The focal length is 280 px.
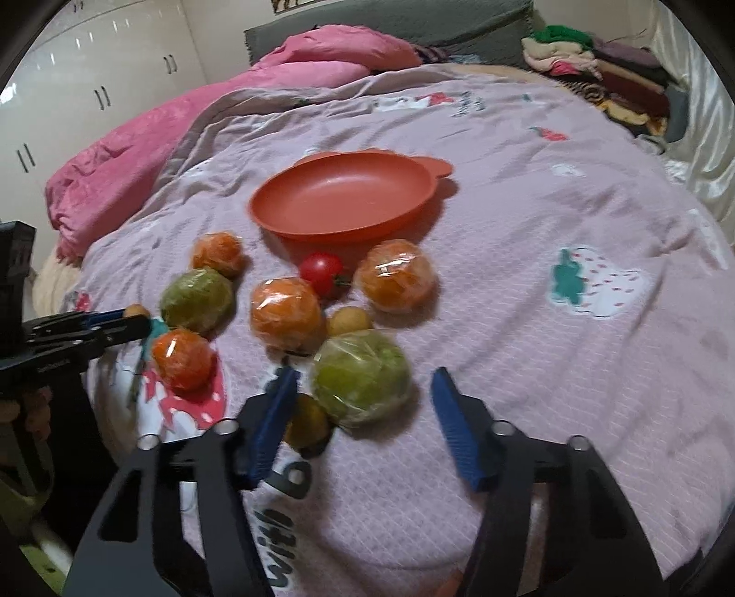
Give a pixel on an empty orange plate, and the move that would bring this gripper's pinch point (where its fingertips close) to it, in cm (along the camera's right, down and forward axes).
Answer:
(345, 200), offset (-1.7, -12.4, 10.1)

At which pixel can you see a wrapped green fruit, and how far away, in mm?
(361, 384), 105 mm

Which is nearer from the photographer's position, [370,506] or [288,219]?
[370,506]

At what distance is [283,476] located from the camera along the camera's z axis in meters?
0.11

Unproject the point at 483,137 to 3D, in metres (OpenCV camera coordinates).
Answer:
(0.140, -0.193, 0.268)

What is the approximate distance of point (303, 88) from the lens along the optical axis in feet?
1.61

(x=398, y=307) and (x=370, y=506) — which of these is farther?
(x=398, y=307)

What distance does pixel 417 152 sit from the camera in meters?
0.26

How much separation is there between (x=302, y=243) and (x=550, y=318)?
0.15 m

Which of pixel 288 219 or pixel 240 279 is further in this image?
pixel 288 219

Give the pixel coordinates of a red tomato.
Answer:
(323, 272)

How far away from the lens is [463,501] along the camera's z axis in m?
0.09

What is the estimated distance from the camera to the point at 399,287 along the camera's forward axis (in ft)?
0.45

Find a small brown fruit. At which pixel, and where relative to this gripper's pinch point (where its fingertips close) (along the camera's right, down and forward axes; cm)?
[307, 421], offset (-2.5, 1.4, -1.9)

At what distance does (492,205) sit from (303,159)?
0.639 feet

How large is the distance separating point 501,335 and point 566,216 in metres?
0.12

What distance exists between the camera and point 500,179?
0.20 metres

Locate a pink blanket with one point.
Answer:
(193, 133)

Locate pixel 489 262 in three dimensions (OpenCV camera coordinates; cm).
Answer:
(7.2, -2.3, 14.9)

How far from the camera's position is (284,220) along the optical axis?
0.738ft

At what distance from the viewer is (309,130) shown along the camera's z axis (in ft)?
1.10

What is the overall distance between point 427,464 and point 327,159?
0.876 feet
